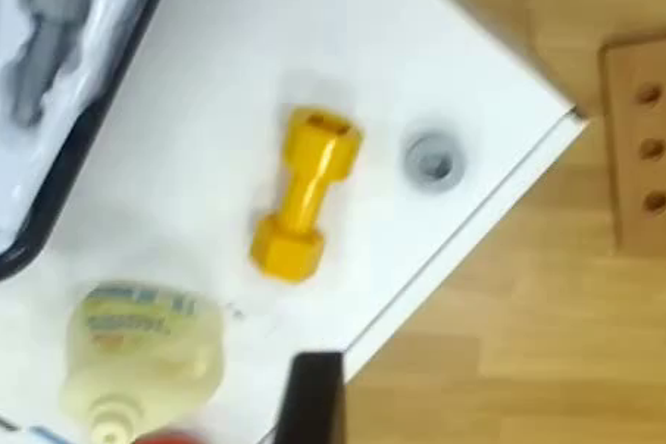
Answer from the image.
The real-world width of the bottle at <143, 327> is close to 6 centimeters.
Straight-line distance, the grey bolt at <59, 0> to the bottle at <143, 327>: 13 centimeters.
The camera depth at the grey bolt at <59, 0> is 34 centimeters.
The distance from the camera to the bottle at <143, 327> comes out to 41 centimeters.
